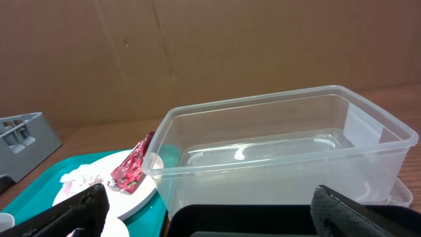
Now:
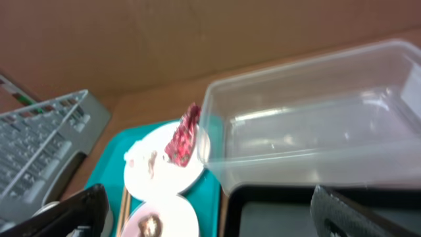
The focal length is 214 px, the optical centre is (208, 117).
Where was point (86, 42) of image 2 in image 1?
[55, 66]
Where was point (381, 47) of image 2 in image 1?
[323, 89]
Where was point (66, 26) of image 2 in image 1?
[38, 48]
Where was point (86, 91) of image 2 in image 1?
[40, 113]
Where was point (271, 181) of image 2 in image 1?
[221, 201]
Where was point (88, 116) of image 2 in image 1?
[33, 139]
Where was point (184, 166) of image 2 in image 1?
[130, 193]
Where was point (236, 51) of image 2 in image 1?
[203, 94]
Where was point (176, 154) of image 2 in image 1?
[124, 179]
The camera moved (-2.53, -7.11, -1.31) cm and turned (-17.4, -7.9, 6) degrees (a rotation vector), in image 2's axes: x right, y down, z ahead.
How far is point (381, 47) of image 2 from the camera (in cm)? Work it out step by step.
In image 1: (323, 89)
Lens distortion: small
With the camera's turn undone = (323, 89) rotated by (17.4, 7.9, -6) degrees = (372, -6)
Disparity in y = -6 − 47 = -53 px
Pixels from centre = -6 − 117 = -123 px
Depth = (focal length × move down − pixels from centre × move ahead) ÷ disparity = (214 × (-7.11) − (-123) × (-1.31)) ÷ (-53) = (-1521.54 − 161.13) ÷ (-53) = -1682.67 ÷ (-53) = 31.7 cm
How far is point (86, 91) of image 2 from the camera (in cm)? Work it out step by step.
In image 1: (40, 113)
Lens distortion: small
With the camera's turn undone = (40, 113) rotated by (17.4, 7.9, -6) degrees = (75, 65)
Disparity in y = 65 − 91 = -26 px
Pixels from centre = 65 − 117 = -52 px
Depth = (focal length × move down − pixels from centre × move ahead) ÷ disparity = (214 × (-7.11) − (-52) × (-1.31)) ÷ (-26) = (-1521.54 − 68.12) ÷ (-26) = -1589.66 ÷ (-26) = 61.1 cm
